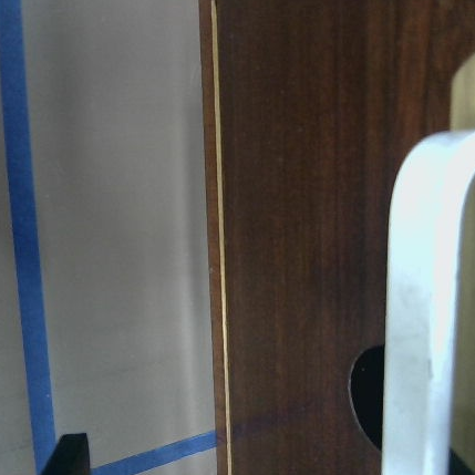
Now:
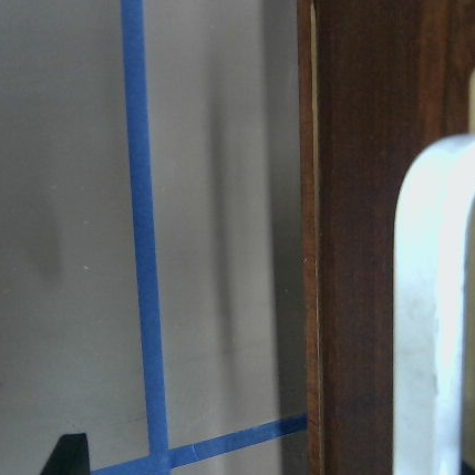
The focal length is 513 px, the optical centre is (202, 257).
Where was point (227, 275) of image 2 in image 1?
[124, 288]
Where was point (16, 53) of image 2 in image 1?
out of view
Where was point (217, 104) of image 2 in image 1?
[110, 103]
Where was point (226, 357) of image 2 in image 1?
[124, 375]
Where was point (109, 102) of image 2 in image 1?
out of view
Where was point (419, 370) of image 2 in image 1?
moved
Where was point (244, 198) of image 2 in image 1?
[142, 205]
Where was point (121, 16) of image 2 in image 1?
out of view
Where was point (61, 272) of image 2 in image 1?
out of view
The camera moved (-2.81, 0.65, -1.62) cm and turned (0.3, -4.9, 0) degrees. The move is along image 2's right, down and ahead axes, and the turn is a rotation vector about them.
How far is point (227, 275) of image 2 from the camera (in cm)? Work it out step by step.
Same point in image 1: (124, 288)
Lens distortion: small
With the camera's turn undone = (124, 288) rotated by (-0.3, 4.9, 0) degrees = (168, 290)
Shift in x = 168 - 227 = -59 px
Pixels from centre = 168 - 202 = -34 px
Depth = (focal length × move right - pixels from centre × move ahead) / shift = (513 × (-2.81) - (-34) × (-1.62)) / (-59) = (-1441.53 - 55.08) / (-59) = -1496.61 / (-59) = 25.4 cm
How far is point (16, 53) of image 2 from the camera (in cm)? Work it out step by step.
Same point in image 1: out of view, so can't triangulate
Depth ≈ 20.5 cm
